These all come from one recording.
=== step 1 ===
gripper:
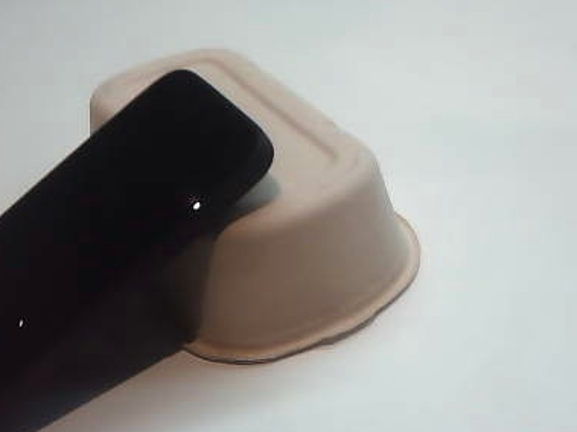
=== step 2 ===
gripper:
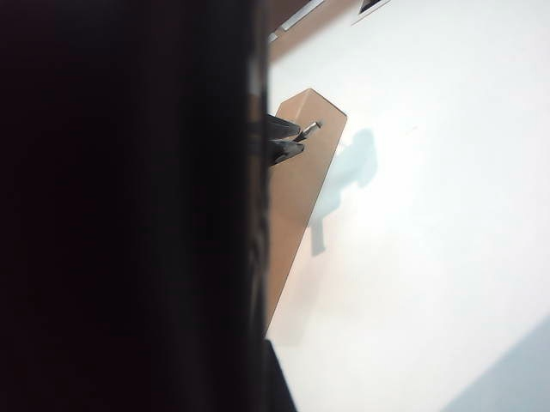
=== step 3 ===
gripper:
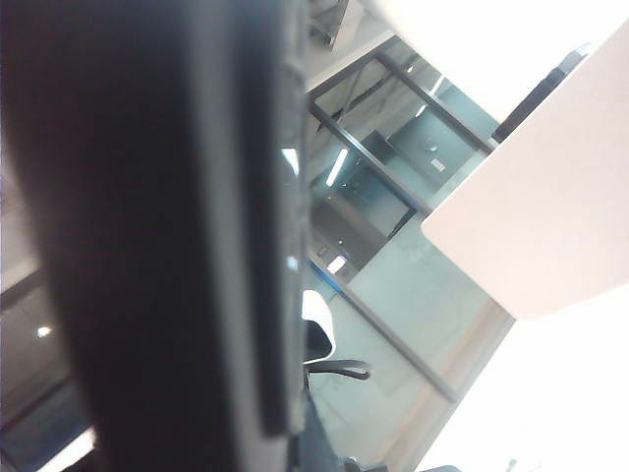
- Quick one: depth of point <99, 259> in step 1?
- ~24.2 cm.
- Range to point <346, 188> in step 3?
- ~342.3 cm.
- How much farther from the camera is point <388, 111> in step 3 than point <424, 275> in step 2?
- 332.3 cm.
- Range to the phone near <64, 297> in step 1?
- ~24.0 cm.
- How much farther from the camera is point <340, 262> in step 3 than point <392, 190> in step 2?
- 290.8 cm.
